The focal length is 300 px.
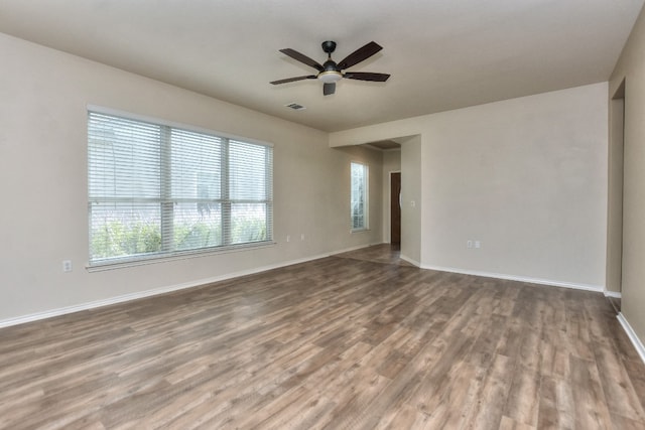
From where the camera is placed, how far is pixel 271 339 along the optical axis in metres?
2.68

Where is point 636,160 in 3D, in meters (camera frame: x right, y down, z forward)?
(2.78, -0.48, 2.70)

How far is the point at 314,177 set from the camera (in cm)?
652

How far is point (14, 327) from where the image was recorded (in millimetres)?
2916

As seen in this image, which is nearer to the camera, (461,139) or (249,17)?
(249,17)

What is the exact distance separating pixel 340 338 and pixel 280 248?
3.27 metres

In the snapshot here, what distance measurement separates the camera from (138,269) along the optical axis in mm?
3865

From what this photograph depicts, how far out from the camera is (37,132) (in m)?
3.13

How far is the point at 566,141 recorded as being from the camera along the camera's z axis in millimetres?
4289

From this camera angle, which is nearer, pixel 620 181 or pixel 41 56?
pixel 41 56

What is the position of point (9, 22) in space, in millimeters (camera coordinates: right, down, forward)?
(-2794, -1718, 2717)

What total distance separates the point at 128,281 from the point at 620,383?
472 cm

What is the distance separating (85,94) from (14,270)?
1.99m

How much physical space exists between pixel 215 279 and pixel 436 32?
4.25m

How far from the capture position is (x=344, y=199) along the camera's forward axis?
24.1 ft

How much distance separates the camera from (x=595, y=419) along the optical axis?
1679mm

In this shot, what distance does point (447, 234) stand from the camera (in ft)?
17.5

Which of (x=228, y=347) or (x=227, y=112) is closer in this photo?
(x=228, y=347)

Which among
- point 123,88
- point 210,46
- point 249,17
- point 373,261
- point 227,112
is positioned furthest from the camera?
point 373,261

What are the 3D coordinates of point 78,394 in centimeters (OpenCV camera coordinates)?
(-153, 112, 191)

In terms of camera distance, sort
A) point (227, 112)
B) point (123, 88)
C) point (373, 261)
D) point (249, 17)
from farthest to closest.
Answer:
1. point (373, 261)
2. point (227, 112)
3. point (123, 88)
4. point (249, 17)

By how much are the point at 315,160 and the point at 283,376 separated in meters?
5.00

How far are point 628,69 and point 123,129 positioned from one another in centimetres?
550
